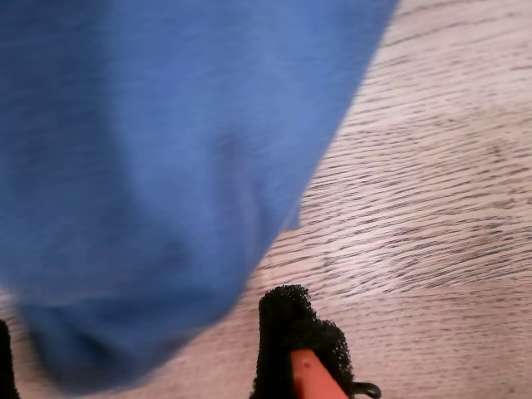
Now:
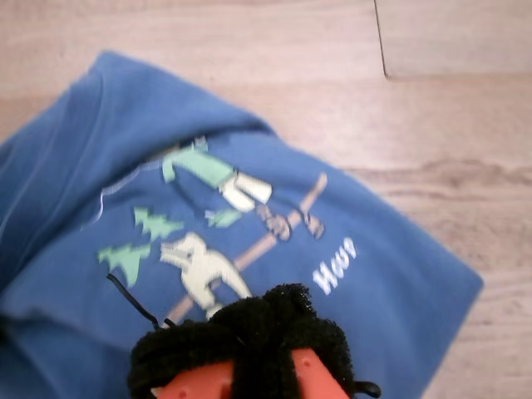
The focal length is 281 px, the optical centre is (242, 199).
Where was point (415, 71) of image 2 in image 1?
out of view
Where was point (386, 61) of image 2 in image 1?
out of view
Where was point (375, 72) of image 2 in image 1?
out of view
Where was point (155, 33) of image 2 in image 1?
out of view
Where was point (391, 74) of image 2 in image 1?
out of view
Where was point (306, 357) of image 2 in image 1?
on the gripper
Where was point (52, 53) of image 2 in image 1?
out of view
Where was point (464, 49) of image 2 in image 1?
out of view
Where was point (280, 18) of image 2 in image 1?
out of view
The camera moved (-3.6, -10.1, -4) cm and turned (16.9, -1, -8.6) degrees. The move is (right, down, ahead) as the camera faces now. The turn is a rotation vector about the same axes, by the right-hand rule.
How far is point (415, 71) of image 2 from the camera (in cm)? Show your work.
Same point in image 1: out of view, so can't triangulate
Depth by eye: about 22.3 cm
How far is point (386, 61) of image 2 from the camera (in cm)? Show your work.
Same point in image 1: out of view, so can't triangulate
Depth by eye: about 22.6 cm
